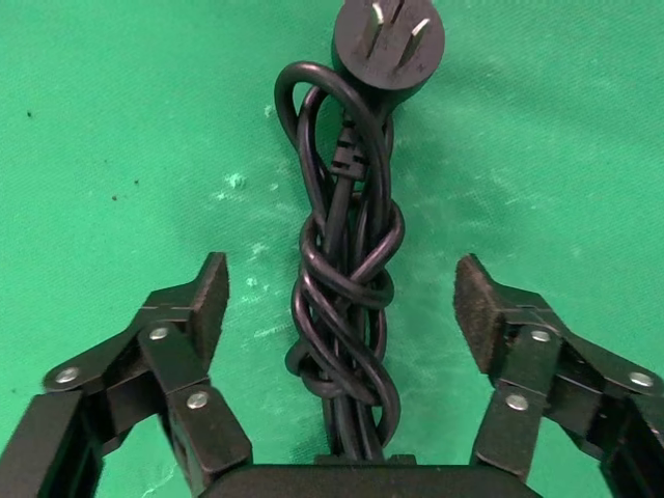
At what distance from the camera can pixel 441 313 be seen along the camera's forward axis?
8.26 inches

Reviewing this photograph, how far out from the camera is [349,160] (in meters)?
0.16

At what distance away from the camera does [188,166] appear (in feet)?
0.63

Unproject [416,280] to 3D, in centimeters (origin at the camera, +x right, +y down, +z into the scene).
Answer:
(3.8, 1.4, 20.6)

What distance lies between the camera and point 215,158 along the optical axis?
0.626 ft

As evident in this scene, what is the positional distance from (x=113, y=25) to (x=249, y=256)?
0.11 m

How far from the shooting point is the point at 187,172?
191mm

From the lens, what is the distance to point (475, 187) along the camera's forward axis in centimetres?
20.2

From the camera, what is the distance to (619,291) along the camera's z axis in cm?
21.3

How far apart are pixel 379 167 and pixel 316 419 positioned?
0.12m

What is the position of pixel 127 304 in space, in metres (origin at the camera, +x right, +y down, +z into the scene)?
(-0.092, 0.025, 0.199)

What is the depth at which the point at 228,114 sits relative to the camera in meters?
0.19

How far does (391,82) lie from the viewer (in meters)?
0.14

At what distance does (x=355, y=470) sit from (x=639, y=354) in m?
0.20

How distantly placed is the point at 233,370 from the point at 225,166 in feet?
0.30

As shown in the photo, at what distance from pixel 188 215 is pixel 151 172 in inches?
0.93

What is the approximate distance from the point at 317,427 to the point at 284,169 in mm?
119

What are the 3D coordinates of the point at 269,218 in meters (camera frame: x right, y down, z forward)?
(-0.027, -0.013, 0.195)
